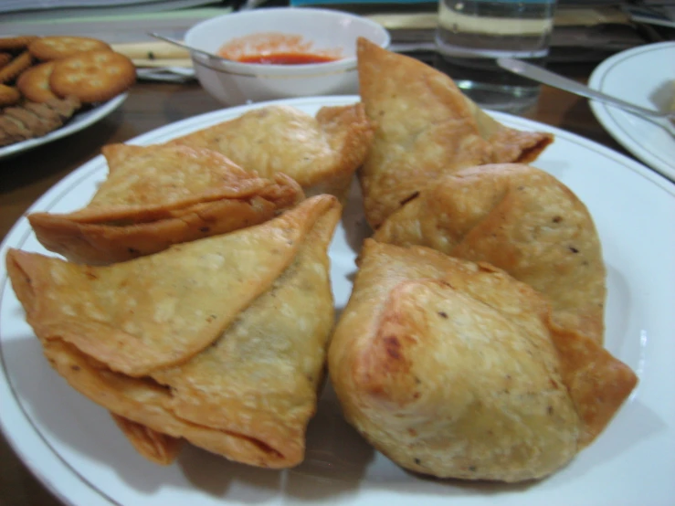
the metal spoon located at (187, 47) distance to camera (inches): 14.7
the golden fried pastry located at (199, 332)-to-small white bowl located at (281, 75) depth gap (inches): 5.1
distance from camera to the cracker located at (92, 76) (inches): 14.6
